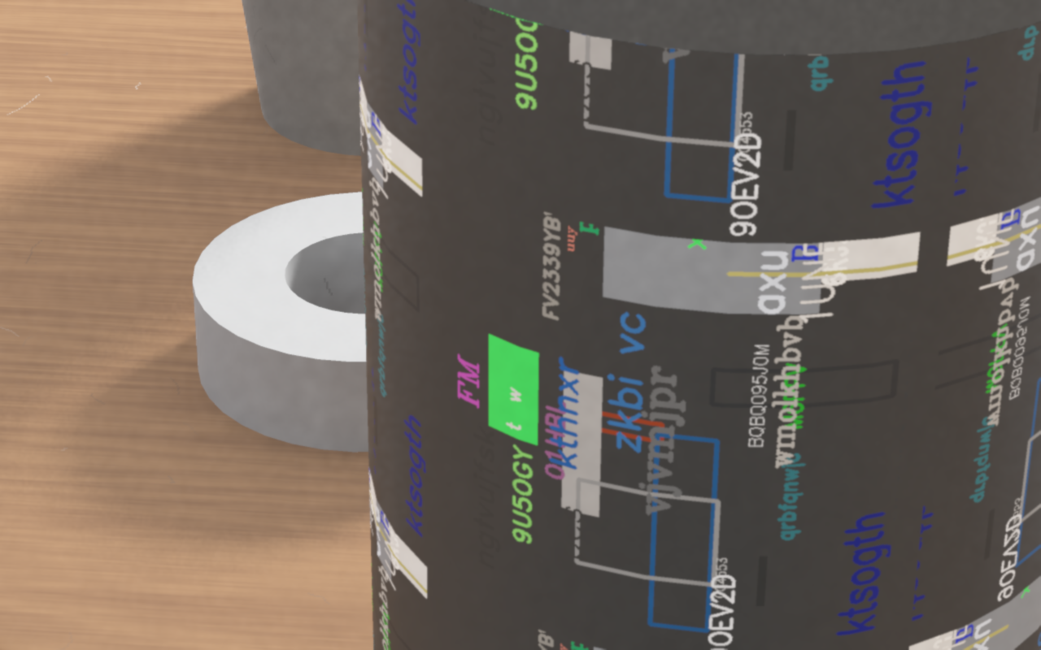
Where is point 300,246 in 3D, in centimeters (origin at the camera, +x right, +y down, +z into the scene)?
(-4.2, -1.5, 51.2)

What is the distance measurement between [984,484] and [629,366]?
0.044 m

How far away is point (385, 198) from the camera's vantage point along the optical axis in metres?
0.297

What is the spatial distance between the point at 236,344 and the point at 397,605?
16.7 centimetres

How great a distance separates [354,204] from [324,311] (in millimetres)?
43

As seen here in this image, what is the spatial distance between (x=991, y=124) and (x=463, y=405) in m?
0.066

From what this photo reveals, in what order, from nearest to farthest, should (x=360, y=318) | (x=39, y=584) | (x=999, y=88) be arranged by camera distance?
(x=999, y=88)
(x=39, y=584)
(x=360, y=318)

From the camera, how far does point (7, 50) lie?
63.6 cm

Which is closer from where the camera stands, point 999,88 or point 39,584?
point 999,88

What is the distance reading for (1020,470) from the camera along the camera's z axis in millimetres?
297

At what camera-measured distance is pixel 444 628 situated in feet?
1.028

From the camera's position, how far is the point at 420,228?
0.952 ft

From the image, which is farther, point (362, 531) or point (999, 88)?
point (362, 531)

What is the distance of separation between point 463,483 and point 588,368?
26mm

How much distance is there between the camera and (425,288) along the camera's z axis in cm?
29.3

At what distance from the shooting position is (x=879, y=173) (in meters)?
0.267

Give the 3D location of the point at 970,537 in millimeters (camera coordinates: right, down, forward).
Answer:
(50, 24, 296)

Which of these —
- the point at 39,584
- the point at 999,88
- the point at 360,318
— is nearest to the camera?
the point at 999,88

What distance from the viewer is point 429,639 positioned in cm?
31.7

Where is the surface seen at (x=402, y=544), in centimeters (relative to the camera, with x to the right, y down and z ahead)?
(-1.4, 2.6, 31.7)

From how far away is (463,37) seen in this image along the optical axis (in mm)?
273

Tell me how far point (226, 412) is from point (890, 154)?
24.8 cm
